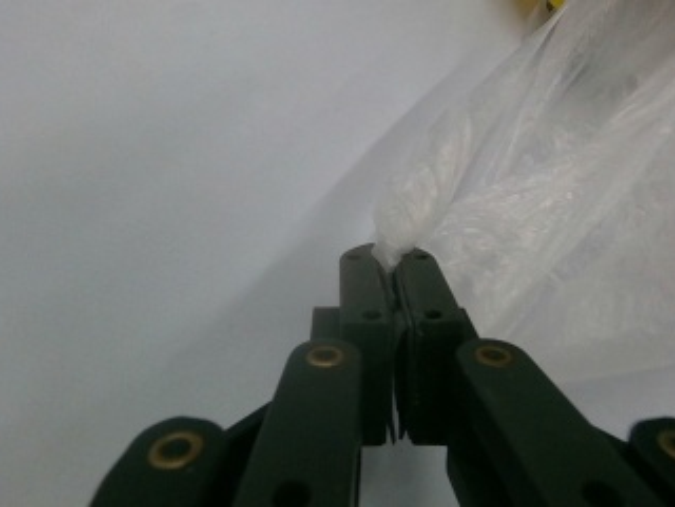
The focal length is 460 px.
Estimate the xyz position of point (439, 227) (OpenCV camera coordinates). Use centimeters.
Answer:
(2.8, -0.7, 12.5)

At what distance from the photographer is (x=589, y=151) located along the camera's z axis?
0.17 m

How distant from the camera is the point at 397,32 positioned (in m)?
0.17

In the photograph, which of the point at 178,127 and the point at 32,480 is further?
the point at 178,127

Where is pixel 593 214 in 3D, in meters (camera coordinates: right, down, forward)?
(0.085, -0.013, 0.151)

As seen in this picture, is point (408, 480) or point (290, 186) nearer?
point (408, 480)

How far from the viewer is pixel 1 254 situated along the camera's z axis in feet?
0.36

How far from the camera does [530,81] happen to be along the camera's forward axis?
17.2 centimetres

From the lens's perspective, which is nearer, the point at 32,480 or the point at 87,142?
the point at 32,480

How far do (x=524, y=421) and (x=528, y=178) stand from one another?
11.0cm

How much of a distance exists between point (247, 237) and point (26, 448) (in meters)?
0.07

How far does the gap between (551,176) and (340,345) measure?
0.11m

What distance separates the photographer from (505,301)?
123mm

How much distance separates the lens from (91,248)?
0.11m

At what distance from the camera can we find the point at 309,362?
70 millimetres

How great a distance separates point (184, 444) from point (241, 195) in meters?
0.08

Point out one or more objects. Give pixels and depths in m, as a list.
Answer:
- table (104,159): 0.126 m
- plastic bag (621,191): 0.162 m

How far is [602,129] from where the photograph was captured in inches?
6.79
